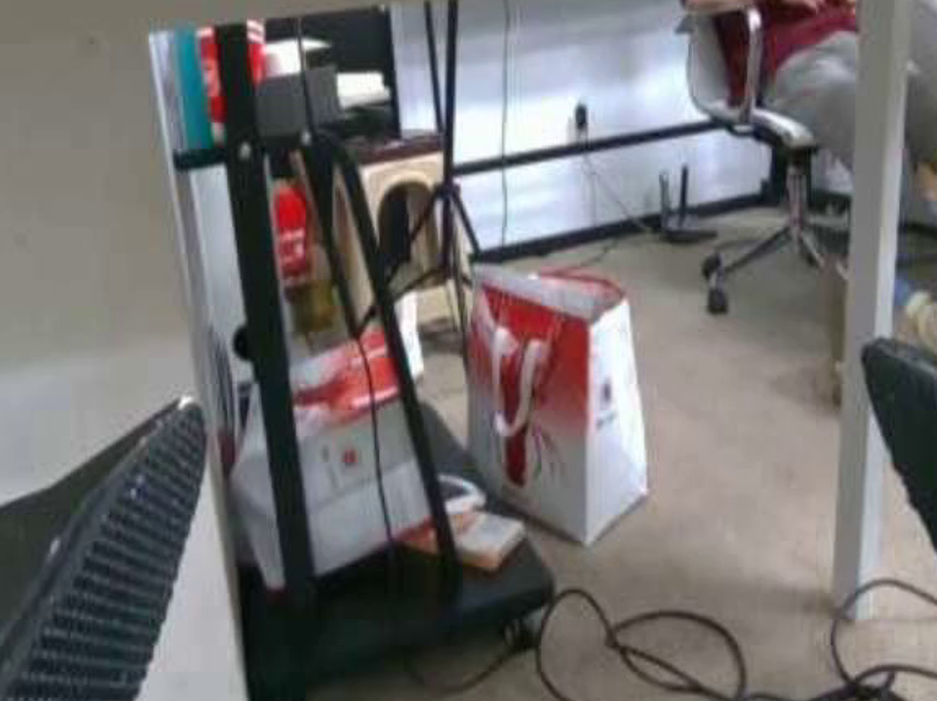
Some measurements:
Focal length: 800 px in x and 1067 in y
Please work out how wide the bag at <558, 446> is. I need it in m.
0.306 m
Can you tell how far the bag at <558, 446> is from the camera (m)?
1.306 m
